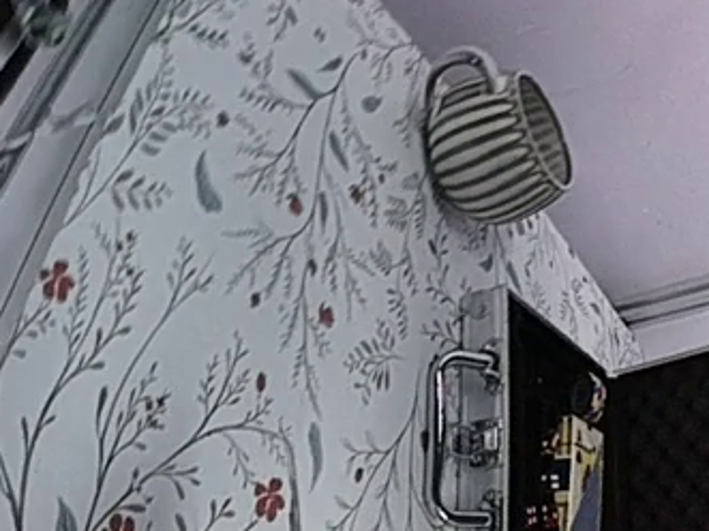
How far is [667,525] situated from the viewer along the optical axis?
0.52 metres

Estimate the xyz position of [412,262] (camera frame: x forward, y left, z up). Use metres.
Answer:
(0.438, -0.035, 0.002)

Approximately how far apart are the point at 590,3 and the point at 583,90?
94 mm

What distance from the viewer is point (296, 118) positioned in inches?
14.86

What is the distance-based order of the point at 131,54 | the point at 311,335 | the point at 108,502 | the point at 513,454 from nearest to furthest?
the point at 108,502, the point at 131,54, the point at 311,335, the point at 513,454

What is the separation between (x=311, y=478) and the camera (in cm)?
32.1

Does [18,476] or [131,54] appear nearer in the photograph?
[18,476]

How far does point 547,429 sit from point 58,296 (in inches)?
14.51

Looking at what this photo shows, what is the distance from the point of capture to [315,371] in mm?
341

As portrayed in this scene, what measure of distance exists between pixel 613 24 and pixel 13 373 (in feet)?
1.71

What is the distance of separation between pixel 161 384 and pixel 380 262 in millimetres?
173

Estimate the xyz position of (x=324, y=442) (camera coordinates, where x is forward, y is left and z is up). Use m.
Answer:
(0.333, 0.013, -0.082)

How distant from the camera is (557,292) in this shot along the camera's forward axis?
0.63 m

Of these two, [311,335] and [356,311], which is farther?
[356,311]

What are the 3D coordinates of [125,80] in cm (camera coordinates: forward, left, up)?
(28.6, 9.5, 7.6)

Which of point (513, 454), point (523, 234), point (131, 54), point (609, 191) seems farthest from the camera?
point (609, 191)

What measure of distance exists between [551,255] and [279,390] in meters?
0.39

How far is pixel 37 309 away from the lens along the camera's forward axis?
0.23m

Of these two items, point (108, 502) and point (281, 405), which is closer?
point (108, 502)

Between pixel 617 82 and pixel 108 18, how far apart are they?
1.526 ft

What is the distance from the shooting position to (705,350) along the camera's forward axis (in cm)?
54.9

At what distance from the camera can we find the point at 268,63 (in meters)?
0.37

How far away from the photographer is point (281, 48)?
0.38 metres
